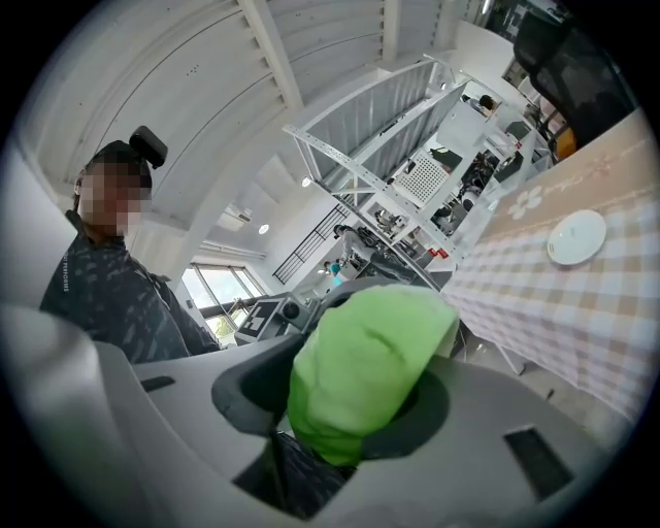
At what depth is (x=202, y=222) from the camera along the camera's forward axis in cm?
142.7

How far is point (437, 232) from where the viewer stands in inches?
23.70

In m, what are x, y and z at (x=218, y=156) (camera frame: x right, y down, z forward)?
(-1.188, -1.086, 1.228)

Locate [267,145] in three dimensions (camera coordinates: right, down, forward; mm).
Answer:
(-708, -1258, 1415)

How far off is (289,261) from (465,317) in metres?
6.900

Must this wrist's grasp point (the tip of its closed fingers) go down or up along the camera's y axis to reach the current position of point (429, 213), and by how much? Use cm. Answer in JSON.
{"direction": "up", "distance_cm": 25.9}

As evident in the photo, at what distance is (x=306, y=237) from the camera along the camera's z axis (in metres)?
6.713

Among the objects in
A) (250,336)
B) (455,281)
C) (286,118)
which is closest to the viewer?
(250,336)

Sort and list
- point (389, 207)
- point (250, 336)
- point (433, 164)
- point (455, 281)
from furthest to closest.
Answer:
point (389, 207), point (433, 164), point (455, 281), point (250, 336)

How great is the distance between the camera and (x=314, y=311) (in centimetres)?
17.2

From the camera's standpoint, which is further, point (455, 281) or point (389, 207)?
point (389, 207)

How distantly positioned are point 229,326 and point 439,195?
4.802 metres

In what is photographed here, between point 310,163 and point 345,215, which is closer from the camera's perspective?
point 310,163

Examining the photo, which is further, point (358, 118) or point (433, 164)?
point (358, 118)

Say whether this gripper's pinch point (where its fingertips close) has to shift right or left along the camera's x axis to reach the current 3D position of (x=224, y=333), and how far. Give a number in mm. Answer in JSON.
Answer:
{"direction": "left", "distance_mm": 2680}

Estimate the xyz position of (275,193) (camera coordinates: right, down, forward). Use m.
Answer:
(-2.215, -2.641, 5.676)

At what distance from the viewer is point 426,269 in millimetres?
1099

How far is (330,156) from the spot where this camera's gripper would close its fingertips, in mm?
845

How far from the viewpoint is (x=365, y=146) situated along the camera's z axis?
1296 millimetres

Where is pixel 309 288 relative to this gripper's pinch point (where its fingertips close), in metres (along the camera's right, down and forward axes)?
(-1.001, 1.228, 6.877)

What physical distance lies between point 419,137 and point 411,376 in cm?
175.4

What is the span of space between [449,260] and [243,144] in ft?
7.131

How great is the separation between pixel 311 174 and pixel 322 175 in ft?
0.299

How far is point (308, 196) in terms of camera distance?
6.581 metres

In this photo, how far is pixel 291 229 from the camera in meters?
6.777

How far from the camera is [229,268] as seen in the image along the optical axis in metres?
5.396

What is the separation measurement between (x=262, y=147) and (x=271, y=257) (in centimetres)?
608.7
